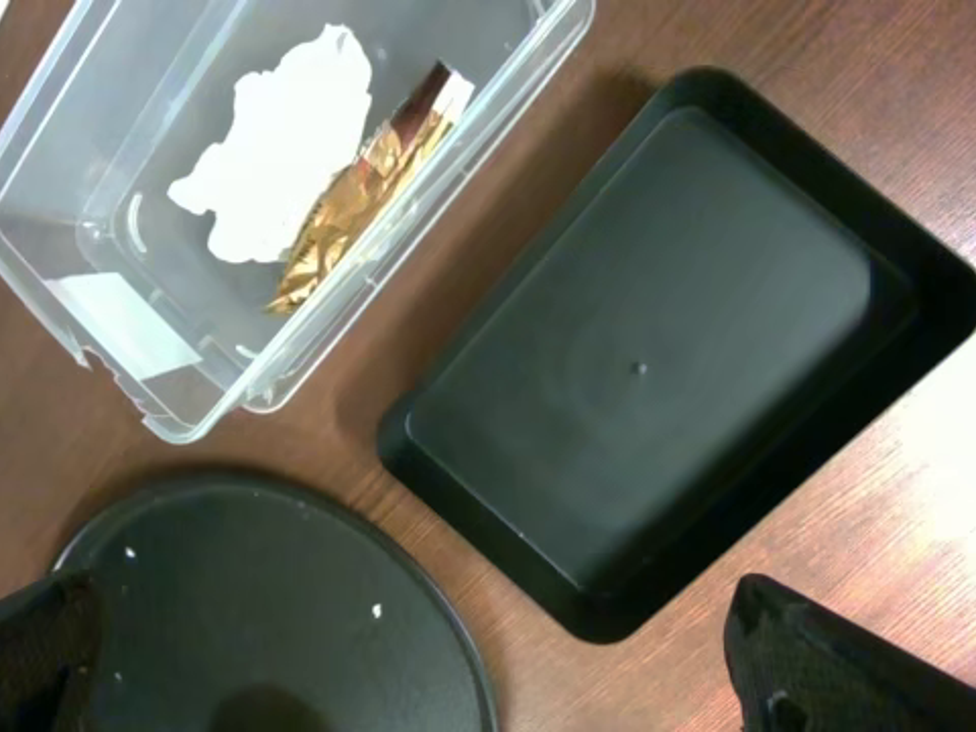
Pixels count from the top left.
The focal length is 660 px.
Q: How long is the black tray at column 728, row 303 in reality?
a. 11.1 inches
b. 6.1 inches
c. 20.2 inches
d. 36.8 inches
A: a.
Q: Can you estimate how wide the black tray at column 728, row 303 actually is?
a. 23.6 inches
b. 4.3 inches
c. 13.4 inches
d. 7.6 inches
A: d.
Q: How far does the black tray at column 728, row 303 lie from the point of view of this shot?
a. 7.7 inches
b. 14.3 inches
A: b.
